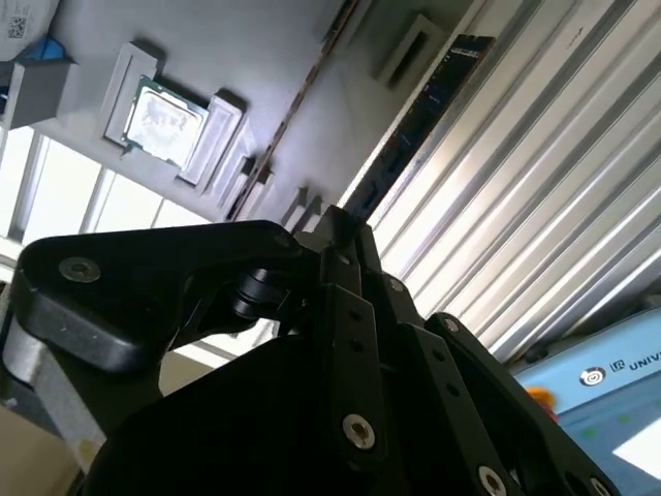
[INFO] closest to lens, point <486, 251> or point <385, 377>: Point <385, 377>
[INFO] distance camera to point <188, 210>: 9.9 in
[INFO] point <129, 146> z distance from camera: 8.9 in
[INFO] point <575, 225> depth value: 10.5 in
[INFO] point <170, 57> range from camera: 8.3 in
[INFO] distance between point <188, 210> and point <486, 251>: 7.7 in
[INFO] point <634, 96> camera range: 9.0 in
